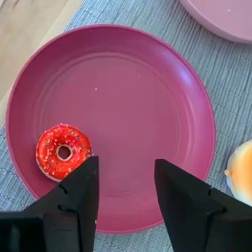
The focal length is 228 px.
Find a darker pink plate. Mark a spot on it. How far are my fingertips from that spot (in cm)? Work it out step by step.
Where the fingertips would meet: at (130, 168), depth ~ 11.0 cm
Darker pink plate: at (150, 84), depth ~ 26.2 cm
Ahead = object depth - fingertip depth = 26.2 - 11.0 = 15.2 cm
Right of the fingertips ~ 3.7 cm
Down from the fingertips ~ -7.0 cm
Straight-line distance = sqrt(ahead**2 + right**2 + down**2) = sqrt(15.2**2 + 3.7**2 + (-7.0)**2) = 17.1 cm
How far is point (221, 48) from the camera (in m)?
0.297
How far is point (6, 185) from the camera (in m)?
0.219
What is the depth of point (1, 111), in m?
0.234
